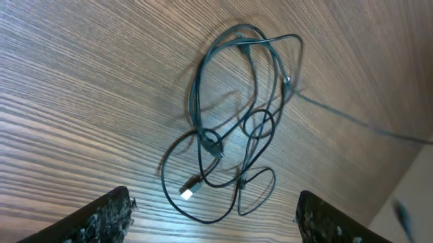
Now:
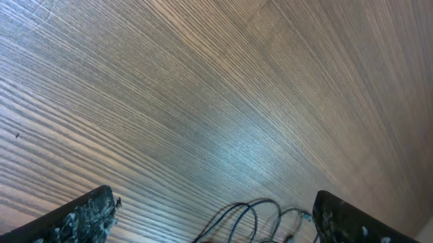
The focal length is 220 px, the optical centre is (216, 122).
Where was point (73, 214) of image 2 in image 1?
on the gripper
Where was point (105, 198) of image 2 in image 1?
on the gripper
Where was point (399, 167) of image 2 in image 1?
[382, 112]
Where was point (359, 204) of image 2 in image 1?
[345, 153]
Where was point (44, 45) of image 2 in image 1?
out of view
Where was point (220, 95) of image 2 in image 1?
[178, 54]
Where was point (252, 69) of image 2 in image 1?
[209, 20]
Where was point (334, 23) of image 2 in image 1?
out of view
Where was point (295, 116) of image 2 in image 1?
[267, 69]
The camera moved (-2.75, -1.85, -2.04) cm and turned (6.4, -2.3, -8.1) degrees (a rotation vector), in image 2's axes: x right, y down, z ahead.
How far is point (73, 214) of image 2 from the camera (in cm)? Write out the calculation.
In image 1: it moves with the camera, so can't triangulate
Estimated depth ≈ 6.9 cm
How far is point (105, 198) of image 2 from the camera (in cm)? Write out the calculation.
In image 1: it moves with the camera, so can't triangulate
Estimated depth ≈ 8.9 cm
